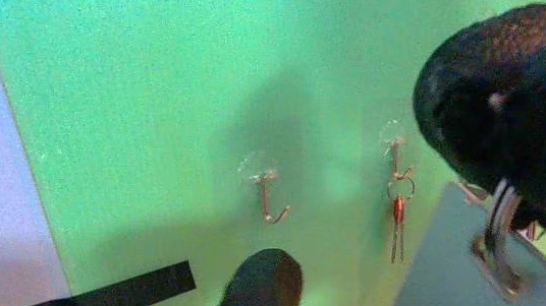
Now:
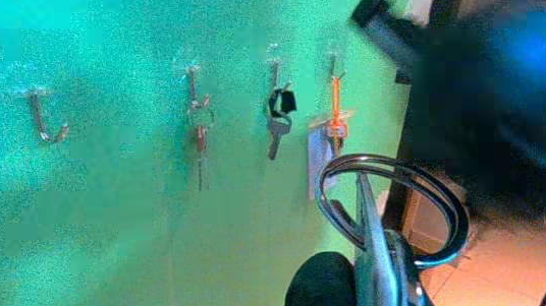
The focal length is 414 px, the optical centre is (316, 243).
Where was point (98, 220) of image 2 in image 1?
hidden
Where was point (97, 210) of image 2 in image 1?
hidden
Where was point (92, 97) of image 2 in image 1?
[307, 177]
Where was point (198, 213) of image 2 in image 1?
[388, 285]
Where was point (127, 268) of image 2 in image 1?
out of view
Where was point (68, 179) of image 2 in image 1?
hidden
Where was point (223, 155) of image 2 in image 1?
[417, 224]
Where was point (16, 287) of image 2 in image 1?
out of view
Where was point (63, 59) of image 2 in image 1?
[288, 145]
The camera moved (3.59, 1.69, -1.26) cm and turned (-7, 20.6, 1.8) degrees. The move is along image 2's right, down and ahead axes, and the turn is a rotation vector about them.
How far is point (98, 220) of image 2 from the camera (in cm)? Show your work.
Same point in image 1: hidden, so can't triangulate
Depth by eye ≈ 26.3 cm
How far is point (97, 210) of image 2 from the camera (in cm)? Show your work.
Same point in image 1: hidden, so can't triangulate
Depth by eye ≈ 26.0 cm
